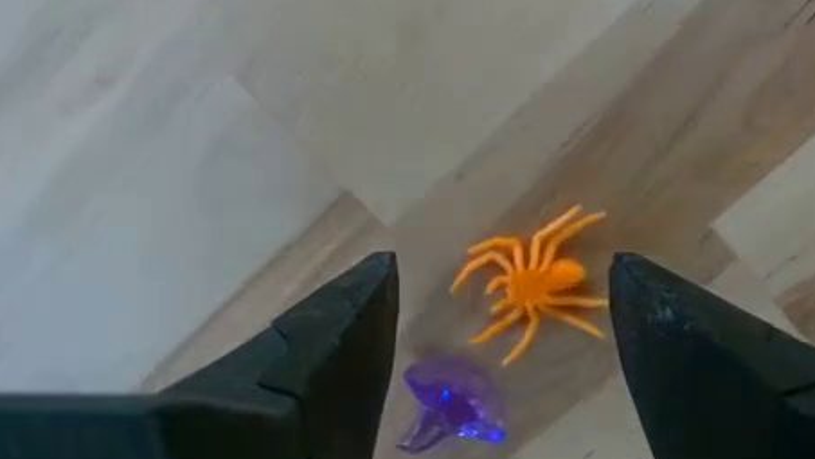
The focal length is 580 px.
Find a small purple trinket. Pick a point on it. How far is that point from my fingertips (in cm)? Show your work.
Where the fingertips would meet: at (511, 283), depth ≈ 11.0 cm
Small purple trinket: at (452, 404), depth ≈ 12.2 cm
Ahead = object depth - fingertip depth = 12.2 - 11.0 = 1.2 cm
Right of the fingertips ≈ -1.1 cm
Down from the fingertips ≈ 2.8 cm
Total distance = √(ahead² + right² + down²) = √(1.2² + (-1.1)² + 2.8²) = 3.2 cm
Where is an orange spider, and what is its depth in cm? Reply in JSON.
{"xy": [535, 279], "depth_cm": 11.4}
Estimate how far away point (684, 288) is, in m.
0.088
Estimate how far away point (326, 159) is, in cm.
11.1
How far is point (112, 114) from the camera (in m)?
0.108
